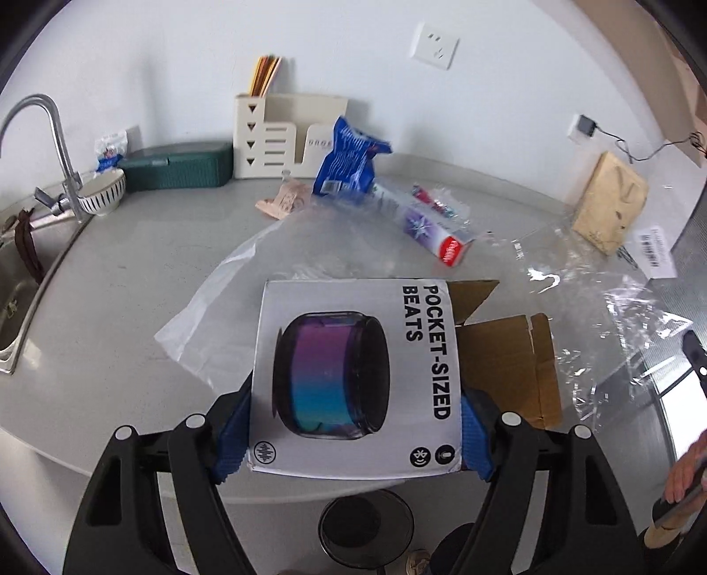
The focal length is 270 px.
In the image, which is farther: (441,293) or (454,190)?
(454,190)

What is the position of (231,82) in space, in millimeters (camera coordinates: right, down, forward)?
(-245, -424, 381)

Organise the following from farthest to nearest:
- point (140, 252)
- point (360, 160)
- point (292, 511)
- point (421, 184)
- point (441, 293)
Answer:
point (421, 184) > point (360, 160) > point (140, 252) > point (292, 511) > point (441, 293)

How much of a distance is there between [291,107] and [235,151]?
5.35 inches

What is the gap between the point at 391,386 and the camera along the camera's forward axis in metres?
0.094

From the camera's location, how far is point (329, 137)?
450 millimetres

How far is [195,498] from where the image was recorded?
0.041 m

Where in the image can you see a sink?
(13, 283)

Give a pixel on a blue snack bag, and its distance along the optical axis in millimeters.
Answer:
[349, 159], 386 millimeters

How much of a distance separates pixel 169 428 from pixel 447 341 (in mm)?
233

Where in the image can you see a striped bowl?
[104,193]

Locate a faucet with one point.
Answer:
[62, 150]

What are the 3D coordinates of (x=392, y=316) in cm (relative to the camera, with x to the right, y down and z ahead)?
(1.5, 0.9, 10.7)

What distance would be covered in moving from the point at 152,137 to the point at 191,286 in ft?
1.451

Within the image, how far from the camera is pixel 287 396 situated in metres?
0.093

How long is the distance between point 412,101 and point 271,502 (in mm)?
709

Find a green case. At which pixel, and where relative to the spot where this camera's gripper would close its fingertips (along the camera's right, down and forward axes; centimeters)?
(181, 164), offset (-31.6, -27.5, 25.7)

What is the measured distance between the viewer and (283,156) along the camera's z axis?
1.508 ft

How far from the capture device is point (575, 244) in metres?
0.657

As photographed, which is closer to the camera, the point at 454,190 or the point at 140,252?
the point at 140,252

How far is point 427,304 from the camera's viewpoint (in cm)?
10.8

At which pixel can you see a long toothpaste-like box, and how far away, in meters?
[424,226], 0.399 meters

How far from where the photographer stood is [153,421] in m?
0.175
